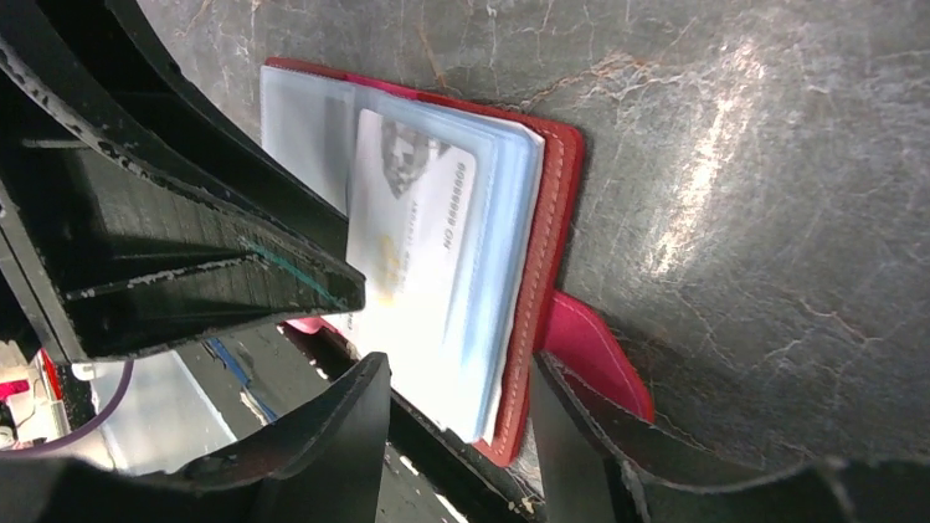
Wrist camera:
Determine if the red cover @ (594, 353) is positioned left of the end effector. No
